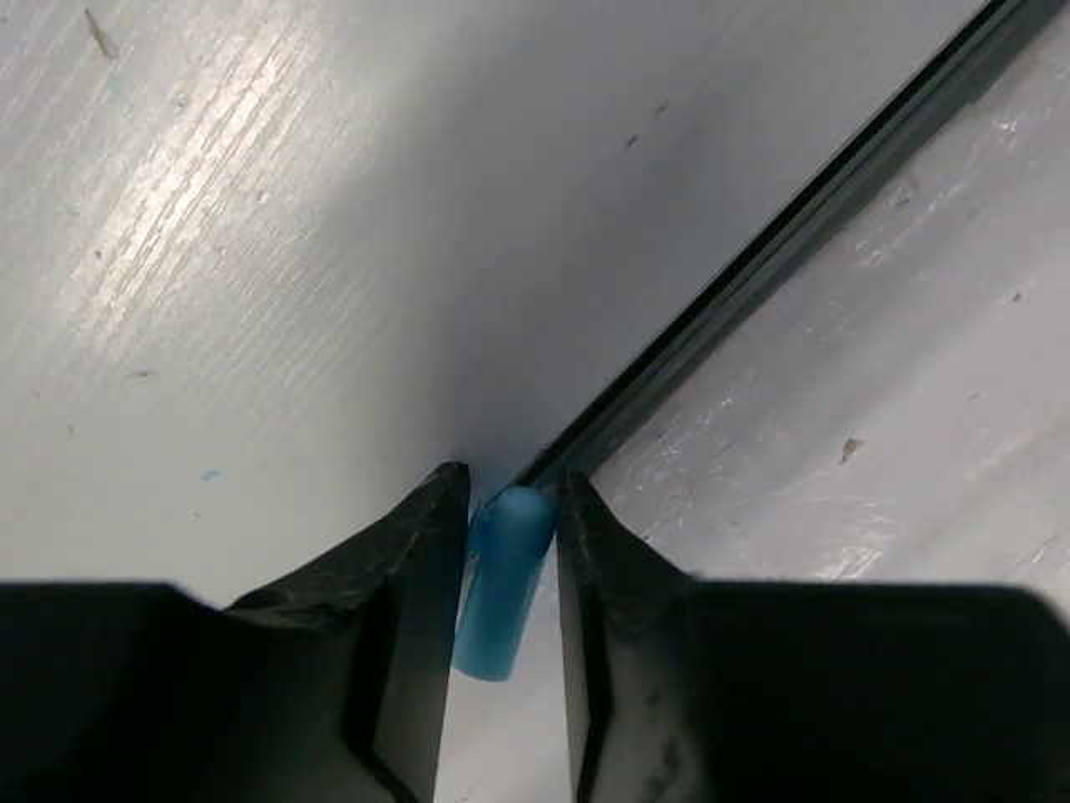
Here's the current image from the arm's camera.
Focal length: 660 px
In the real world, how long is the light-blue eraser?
~0.044 m
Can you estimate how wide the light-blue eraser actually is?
~0.014 m
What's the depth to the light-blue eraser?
~0.142 m
